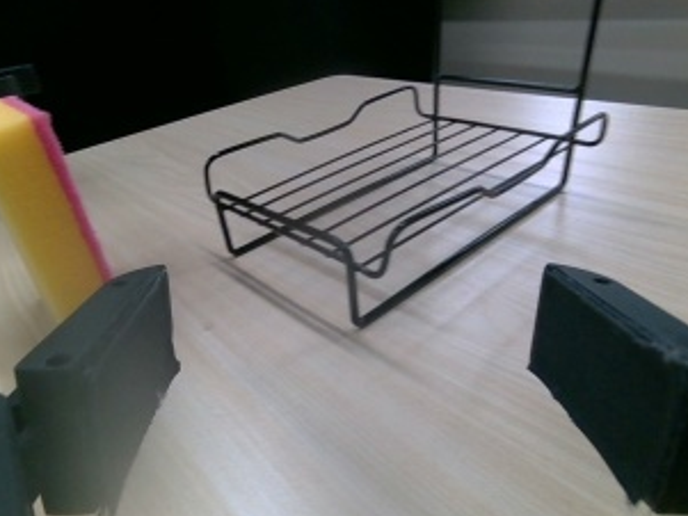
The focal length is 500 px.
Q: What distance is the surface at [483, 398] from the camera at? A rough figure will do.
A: 19cm
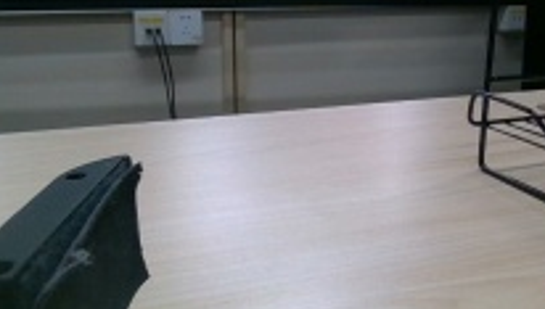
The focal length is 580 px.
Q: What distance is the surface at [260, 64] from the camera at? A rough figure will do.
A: 152cm
